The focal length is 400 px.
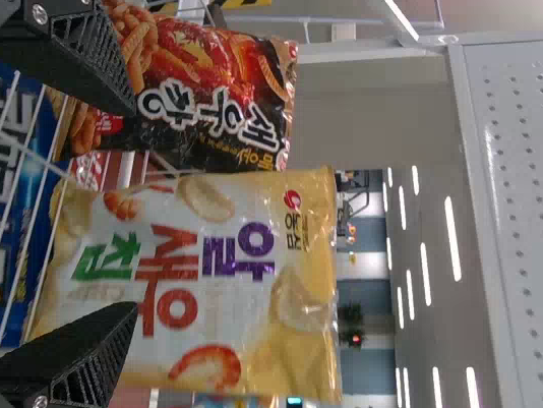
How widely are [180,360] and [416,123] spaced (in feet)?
6.398

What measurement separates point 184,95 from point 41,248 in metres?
0.175

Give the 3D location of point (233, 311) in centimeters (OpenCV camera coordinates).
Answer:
(-2.7, 7.7, 28.5)

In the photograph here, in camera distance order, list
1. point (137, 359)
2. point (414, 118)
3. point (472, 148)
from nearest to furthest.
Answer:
point (137, 359), point (472, 148), point (414, 118)

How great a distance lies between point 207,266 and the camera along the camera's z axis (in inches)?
11.39

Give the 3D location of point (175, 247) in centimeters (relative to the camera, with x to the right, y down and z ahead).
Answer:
(-6.9, 3.2, 29.4)

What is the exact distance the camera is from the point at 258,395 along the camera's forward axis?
29.1cm

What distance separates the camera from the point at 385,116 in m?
1.976

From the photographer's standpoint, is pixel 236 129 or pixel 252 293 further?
pixel 236 129

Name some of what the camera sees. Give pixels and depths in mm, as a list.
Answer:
- yellow bag (206,281): 287 mm
- perforated white panel (542,169): 340 mm

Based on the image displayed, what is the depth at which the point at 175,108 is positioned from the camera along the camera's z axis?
349mm

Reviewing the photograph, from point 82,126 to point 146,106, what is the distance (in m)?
0.054

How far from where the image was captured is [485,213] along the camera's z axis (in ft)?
1.102

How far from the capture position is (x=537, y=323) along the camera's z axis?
300 millimetres

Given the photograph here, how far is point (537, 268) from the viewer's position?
31.4cm

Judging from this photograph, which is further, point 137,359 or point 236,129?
point 236,129

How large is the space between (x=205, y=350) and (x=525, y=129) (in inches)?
13.23

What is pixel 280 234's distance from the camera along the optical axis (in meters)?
0.308
